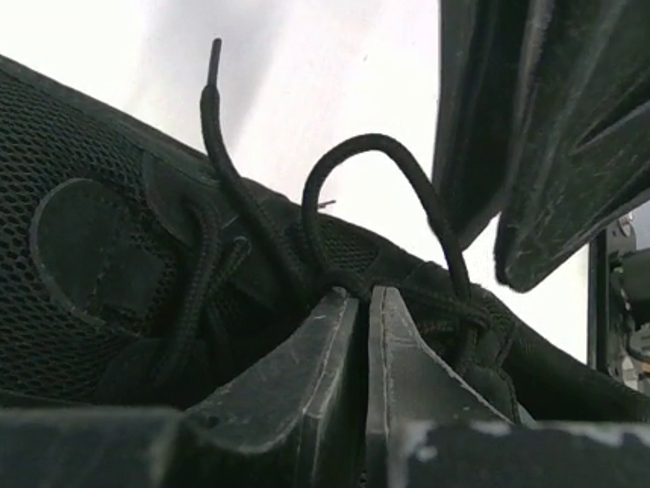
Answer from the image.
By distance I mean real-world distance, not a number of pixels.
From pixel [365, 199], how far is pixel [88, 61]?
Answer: About 13.8 centimeters apart.
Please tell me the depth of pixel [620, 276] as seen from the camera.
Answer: 51.6 centimeters from the camera.
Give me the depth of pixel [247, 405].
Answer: It's 8.2 centimeters away.
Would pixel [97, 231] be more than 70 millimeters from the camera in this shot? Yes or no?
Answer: Yes
